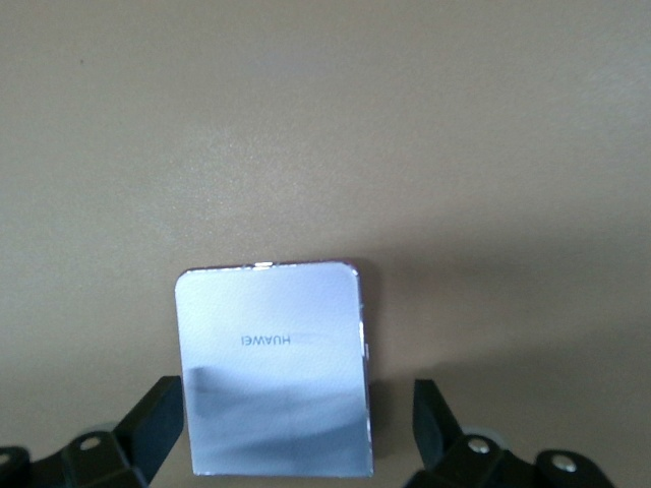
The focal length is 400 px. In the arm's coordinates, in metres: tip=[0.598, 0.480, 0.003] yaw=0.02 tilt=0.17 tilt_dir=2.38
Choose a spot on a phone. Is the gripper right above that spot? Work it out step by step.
Phone: pixel (271, 346)
Where the gripper would land: (302, 388)
Error right in the image ~ -0.010 m
Error up in the image ~ 0.020 m
Image right, in the arm's axes = (cos(yaw), sin(yaw)) = (cos(0.02), sin(0.02)) = (1.000, 0.020)
Image up, in the arm's axes = (-sin(yaw), cos(yaw)) = (-0.020, 1.000)
Move = error right * image right + error up * image up = -0.010 * (1.000, 0.020) + 0.020 * (-0.020, 1.000) = (-0.010, 0.020) m
Goal = tip + move = (0.598, 0.480) + (-0.010, 0.020) = (0.588, 0.500) m
Distance to move = sqrt((-0.010)**2 + 0.020**2) = 0.022 m
Lined up (within 0.02 m)? 0.022 >= 0.02, so no
